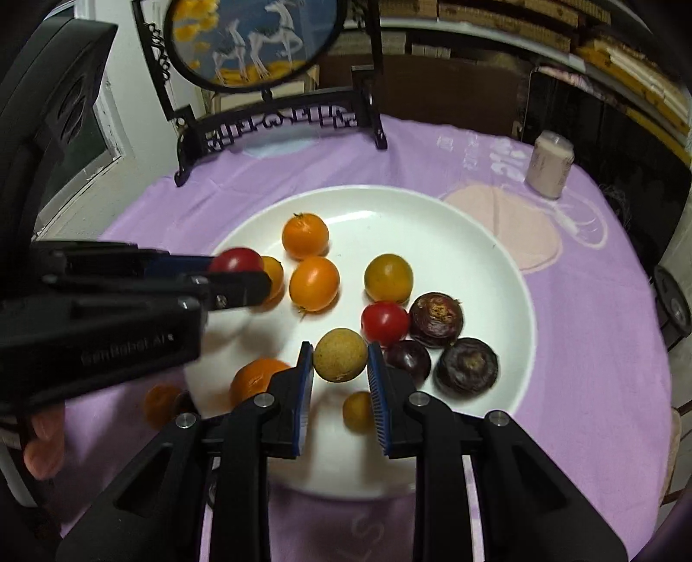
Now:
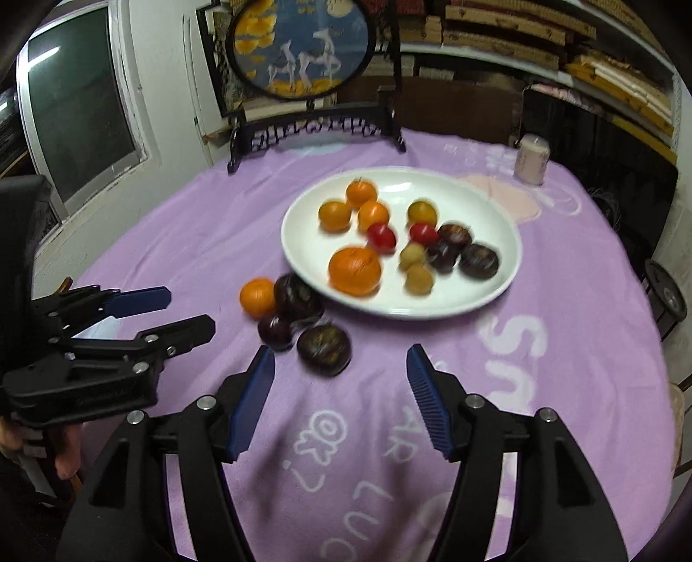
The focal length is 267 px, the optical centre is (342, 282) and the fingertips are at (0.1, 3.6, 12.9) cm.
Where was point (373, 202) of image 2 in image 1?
[316, 258]
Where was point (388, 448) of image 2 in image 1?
out of view
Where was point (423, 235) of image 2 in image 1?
[384, 326]
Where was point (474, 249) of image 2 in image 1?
[462, 353]
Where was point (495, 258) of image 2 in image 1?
[492, 370]
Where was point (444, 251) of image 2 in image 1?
[416, 359]
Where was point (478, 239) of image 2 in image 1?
[472, 326]
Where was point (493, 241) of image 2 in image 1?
[497, 320]
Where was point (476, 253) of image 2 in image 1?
[465, 362]
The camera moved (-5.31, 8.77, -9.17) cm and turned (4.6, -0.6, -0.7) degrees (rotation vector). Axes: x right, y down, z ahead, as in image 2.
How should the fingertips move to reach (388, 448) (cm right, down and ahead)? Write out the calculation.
In image 1: out of view, so can't triangulate
Depth by eye ≈ 14.9 cm
Right of the camera ≈ 3.0 cm
Down from the camera ≈ 10.9 cm
Offset = (right, down, depth) - fingertips = (3.0, 10.9, 14.9) - (0.1, 3.6, 12.9) = (2.9, 7.3, 2.0) cm
Would closing now pinch that exact spot? no
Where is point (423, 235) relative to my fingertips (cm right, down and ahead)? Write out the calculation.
In image 1: (384, 326)
Lens distortion: small
Without the rotation = (384, 326) rotated by (-4.6, 0.6, 0.7) degrees = (387, 349)
Disparity in y = 349 - 235 = 114 px
Pixels from centre = 349 - 282 = 67 px
Depth = (focal length · move down - pixels from centre · move ahead) / disparity = (267 · 8.77 - 67 · (-9.17)) / 114 = (2341.59 - (-614.39)) / 114 = 2955.98 / 114 = 25.9 cm
Right of the camera ≈ 8.2 cm
Down from the camera ≈ -4.8 cm
Offset = (right, down, depth) - fingertips = (8.2, -4.8, 25.9) - (0.1, 3.6, 12.9) = (8.1, -8.4, 13.0) cm
Would closing now pinch that exact spot? no
